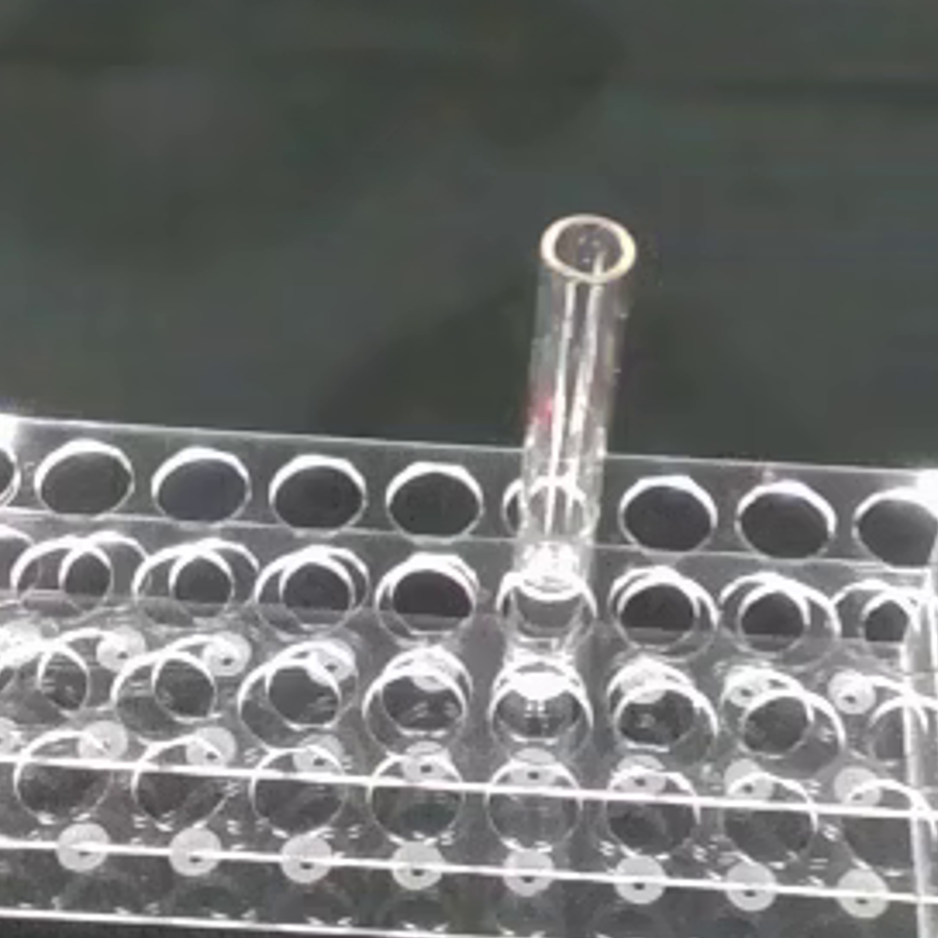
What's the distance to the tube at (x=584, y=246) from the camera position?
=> The camera is 37.8 centimeters from the tube at (x=584, y=246).
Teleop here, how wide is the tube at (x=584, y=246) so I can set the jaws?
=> It measures about 1.7 centimeters.
